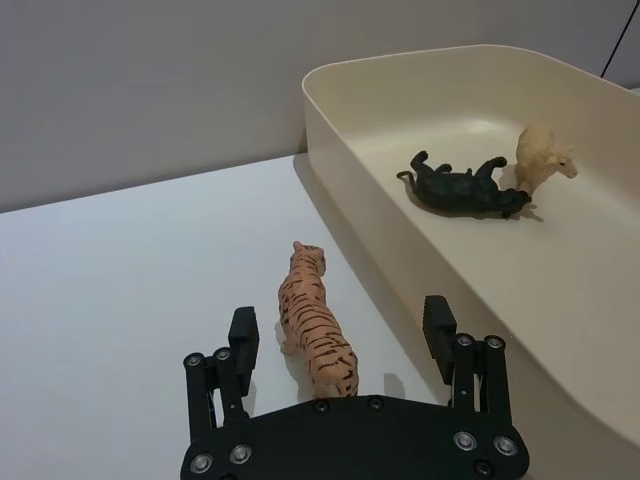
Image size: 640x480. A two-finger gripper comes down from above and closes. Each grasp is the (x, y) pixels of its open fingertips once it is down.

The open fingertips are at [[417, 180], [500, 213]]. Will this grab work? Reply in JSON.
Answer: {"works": false, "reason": "too_narrow"}

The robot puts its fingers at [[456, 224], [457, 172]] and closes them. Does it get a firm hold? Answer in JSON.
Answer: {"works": true}

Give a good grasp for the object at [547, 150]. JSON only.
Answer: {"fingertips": [[461, 155], [579, 191]]}

